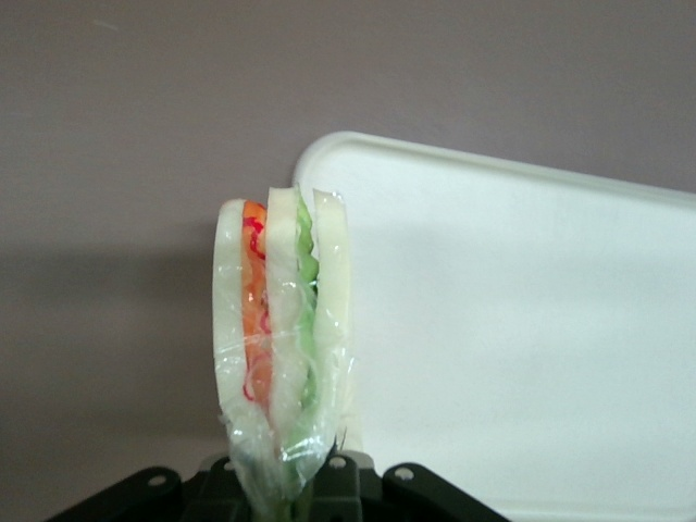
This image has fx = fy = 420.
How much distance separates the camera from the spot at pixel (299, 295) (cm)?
About 13.0 cm
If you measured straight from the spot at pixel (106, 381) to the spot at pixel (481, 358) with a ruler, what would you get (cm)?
About 23.4 cm
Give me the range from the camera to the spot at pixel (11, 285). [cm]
About 22.9 cm
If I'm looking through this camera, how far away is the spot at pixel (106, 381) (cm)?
About 24.0 cm
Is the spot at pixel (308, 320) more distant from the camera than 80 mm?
Yes
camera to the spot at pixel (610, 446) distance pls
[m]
About 0.313 m
